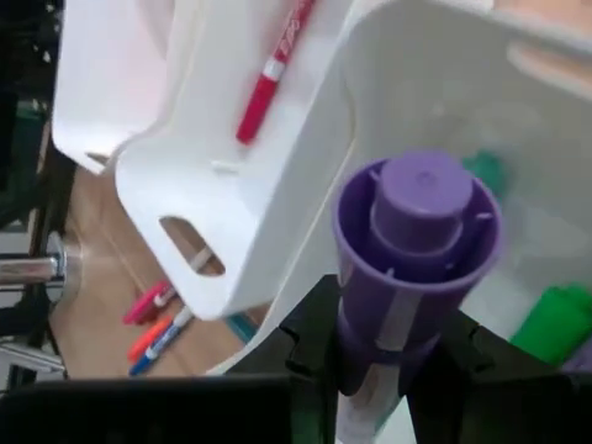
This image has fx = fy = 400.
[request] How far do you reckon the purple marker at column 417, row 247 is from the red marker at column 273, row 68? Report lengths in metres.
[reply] About 0.221 m
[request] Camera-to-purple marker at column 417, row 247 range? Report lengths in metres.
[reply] About 0.050 m
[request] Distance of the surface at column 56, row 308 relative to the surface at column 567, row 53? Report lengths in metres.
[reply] About 0.682 m
